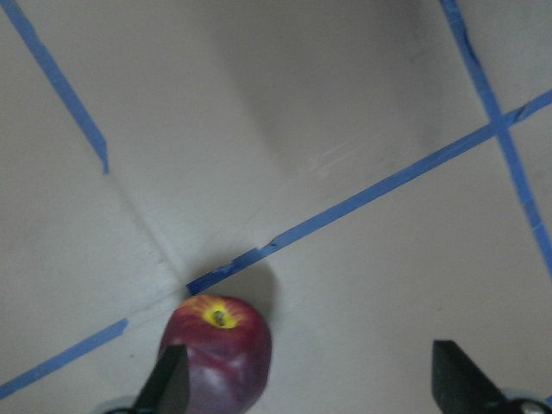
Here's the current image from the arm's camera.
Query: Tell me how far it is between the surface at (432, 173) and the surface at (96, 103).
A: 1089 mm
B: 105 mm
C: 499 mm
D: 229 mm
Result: D: 229 mm
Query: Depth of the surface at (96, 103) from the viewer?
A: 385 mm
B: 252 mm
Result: B: 252 mm
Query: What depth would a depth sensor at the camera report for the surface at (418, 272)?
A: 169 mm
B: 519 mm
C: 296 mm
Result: C: 296 mm
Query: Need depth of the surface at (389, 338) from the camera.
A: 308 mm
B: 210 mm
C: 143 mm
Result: A: 308 mm
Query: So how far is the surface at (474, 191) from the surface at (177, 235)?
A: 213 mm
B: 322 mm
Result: A: 213 mm
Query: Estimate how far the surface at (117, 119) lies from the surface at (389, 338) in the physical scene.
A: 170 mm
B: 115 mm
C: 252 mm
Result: C: 252 mm
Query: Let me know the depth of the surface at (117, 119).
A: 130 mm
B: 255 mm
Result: B: 255 mm
